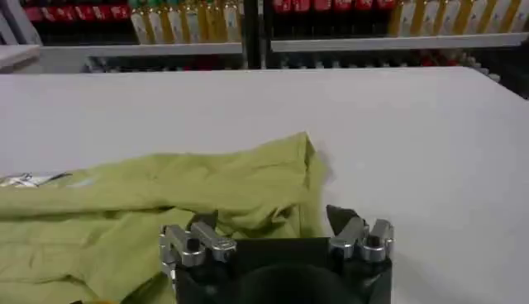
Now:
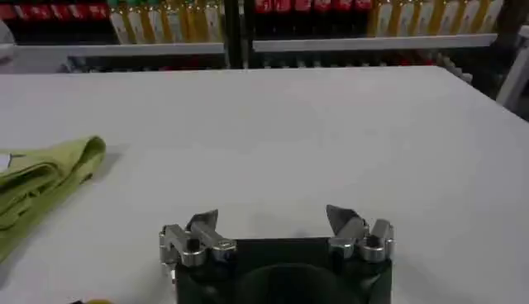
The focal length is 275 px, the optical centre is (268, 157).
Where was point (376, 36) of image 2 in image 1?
[398, 36]
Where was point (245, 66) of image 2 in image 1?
[263, 66]
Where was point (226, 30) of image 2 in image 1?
[245, 30]
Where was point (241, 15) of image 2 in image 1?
[260, 15]
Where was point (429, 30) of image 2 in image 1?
[454, 29]
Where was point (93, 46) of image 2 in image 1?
[114, 46]
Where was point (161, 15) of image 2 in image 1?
[181, 15]
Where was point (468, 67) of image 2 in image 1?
[495, 67]
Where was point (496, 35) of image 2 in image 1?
[526, 34]
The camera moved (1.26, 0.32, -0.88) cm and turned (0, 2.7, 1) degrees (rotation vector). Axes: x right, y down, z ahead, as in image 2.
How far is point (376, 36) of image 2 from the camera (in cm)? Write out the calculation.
In image 1: (398, 36)
Lens distortion: small
With the camera's turn undone = (398, 36) rotated by (0, -2.7, -1) degrees = (380, 36)
Parallax in x = 380 - 376 = 4 px, too small to triangulate
Depth by eye ~ 100.8 cm
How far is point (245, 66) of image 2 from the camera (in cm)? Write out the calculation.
In image 1: (263, 66)
Lens distortion: small
With the camera's turn undone = (263, 66) rotated by (0, -2.7, -1) degrees = (248, 66)
Parallax in x = 248 - 245 = 3 px, too small to triangulate
Depth by eye ~ 100.8 cm
